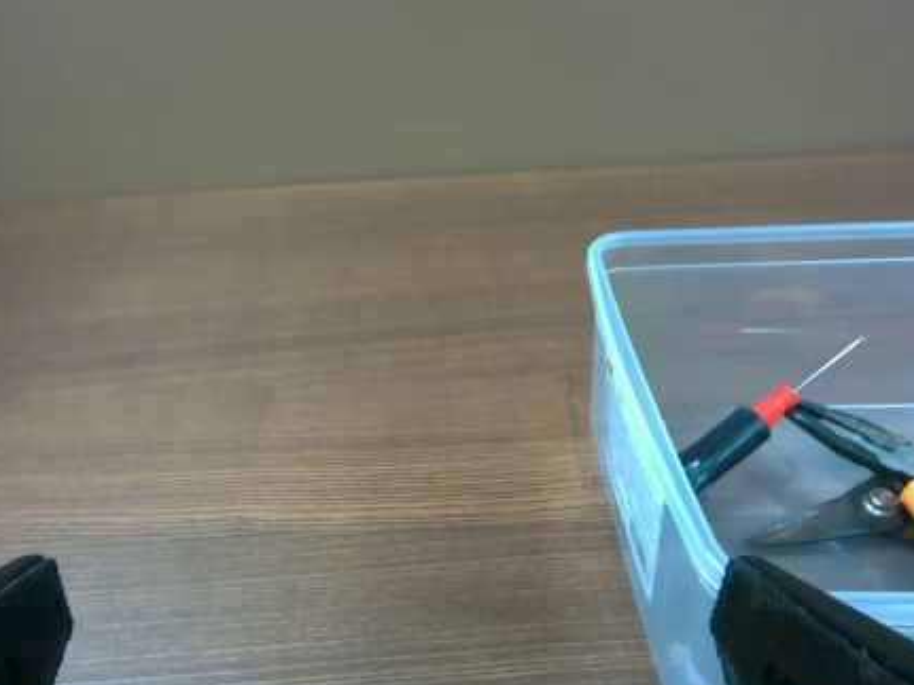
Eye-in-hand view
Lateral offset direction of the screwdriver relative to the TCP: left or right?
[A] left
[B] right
B

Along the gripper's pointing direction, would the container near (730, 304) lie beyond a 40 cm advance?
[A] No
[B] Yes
A

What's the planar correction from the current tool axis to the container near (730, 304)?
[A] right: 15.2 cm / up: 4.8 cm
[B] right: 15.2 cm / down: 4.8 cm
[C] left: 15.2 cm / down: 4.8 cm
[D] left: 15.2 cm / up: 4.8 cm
B

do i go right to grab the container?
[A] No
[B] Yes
B

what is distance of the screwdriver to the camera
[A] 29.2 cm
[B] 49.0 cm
A

